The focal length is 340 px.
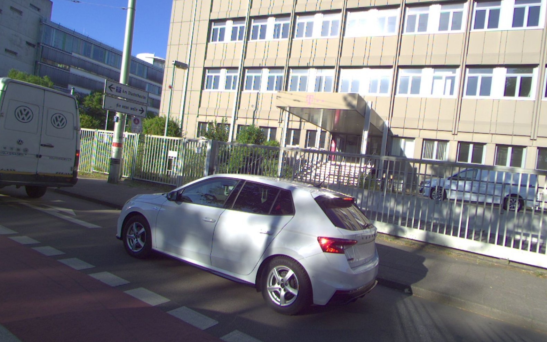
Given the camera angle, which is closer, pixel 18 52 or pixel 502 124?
pixel 502 124

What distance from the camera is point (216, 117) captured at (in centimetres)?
3369

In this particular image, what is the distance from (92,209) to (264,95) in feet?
79.2

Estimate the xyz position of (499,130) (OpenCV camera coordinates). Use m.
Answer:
(15.38, -2.66, 22.62)

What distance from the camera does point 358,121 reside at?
67.7ft

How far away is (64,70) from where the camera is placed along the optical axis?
66756 mm

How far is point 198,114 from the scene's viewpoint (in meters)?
34.7

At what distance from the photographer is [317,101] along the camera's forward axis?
18.3 metres

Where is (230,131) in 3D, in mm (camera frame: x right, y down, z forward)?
(-3662, -3221, 29577)

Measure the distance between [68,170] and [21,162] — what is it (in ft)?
3.32

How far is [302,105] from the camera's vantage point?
18.8m

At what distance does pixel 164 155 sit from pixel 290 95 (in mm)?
8064

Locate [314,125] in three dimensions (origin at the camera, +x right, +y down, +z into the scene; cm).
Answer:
(350, -367, 2895)

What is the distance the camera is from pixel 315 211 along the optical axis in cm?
386

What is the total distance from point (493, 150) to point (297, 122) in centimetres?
1492

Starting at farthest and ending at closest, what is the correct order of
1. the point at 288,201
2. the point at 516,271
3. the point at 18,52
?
the point at 18,52, the point at 516,271, the point at 288,201

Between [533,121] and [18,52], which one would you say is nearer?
[533,121]

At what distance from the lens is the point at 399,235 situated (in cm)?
835

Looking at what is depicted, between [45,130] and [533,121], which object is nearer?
[45,130]

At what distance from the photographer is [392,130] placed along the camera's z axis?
25.9 m

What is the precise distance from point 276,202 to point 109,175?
13.2m

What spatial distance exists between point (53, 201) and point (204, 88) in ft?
89.5

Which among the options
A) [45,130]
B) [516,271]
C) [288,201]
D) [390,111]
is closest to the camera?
[288,201]
